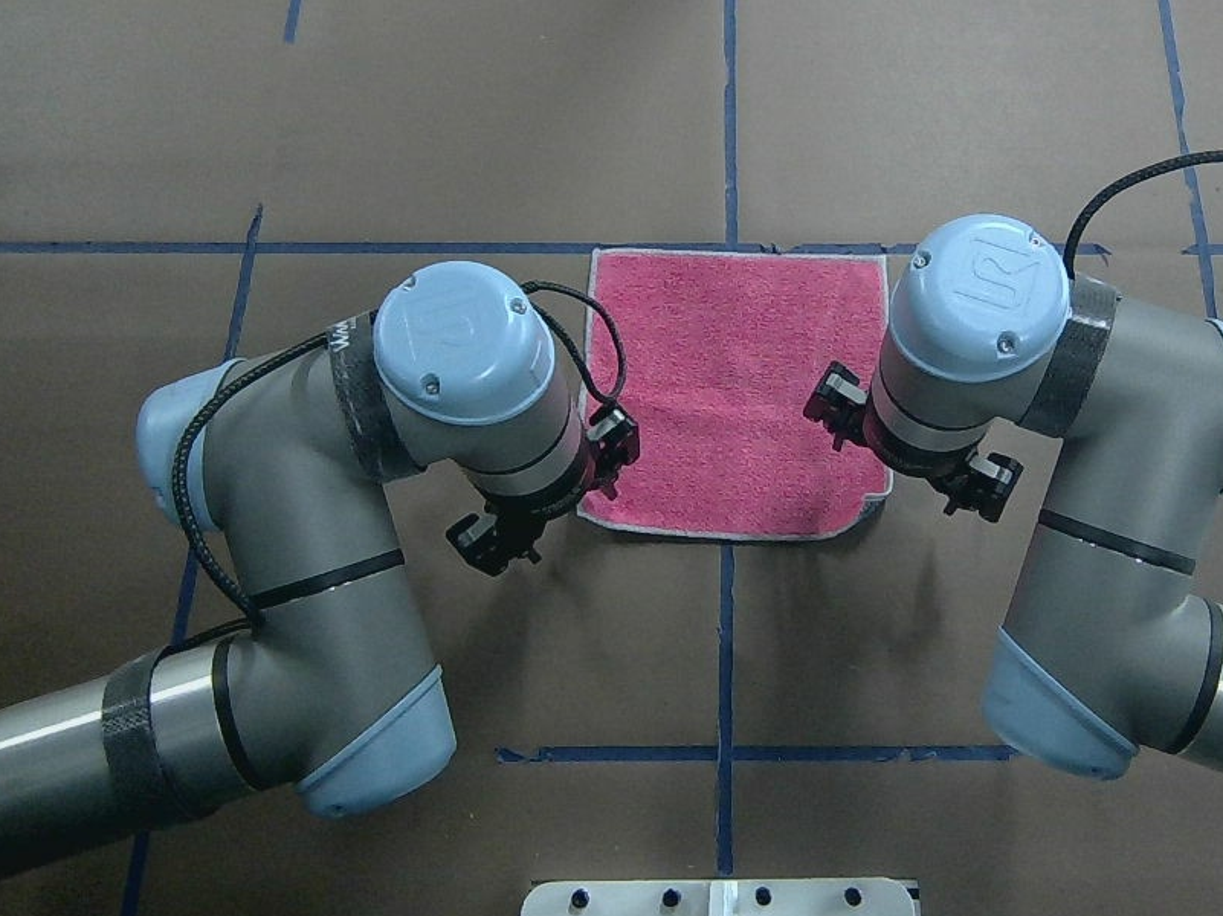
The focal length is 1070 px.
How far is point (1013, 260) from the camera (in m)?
0.48
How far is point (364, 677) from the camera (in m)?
0.49
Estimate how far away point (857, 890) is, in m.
0.71
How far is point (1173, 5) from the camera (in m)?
0.99
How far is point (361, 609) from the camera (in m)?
0.50
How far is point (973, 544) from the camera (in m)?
0.81
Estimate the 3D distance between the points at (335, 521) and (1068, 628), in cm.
34.1
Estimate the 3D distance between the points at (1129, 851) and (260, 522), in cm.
60.2
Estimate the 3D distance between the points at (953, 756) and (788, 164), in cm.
49.9
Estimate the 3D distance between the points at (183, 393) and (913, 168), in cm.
61.9
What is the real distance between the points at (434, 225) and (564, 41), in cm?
21.4
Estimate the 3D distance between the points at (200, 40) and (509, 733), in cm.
68.4
